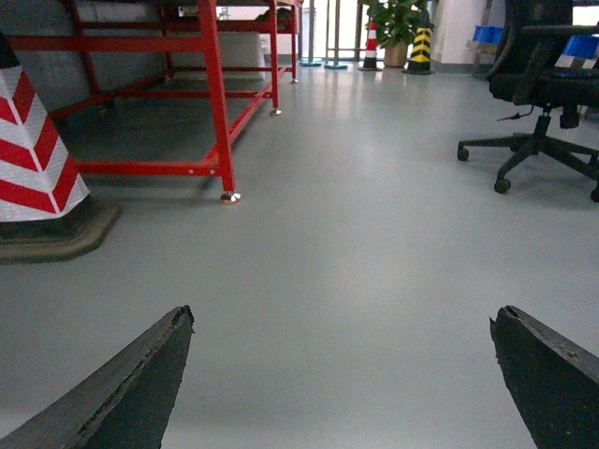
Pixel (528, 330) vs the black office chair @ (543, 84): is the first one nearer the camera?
yes
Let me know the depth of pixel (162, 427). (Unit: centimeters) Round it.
I'd estimate 9 cm.
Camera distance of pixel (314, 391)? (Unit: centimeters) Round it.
74 cm from the camera.
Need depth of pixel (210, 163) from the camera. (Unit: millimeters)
Roughly 1423 mm.
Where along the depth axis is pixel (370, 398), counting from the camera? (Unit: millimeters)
Roughly 728 mm.
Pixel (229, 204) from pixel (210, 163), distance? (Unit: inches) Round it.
Roughly 7 in in a straight line.
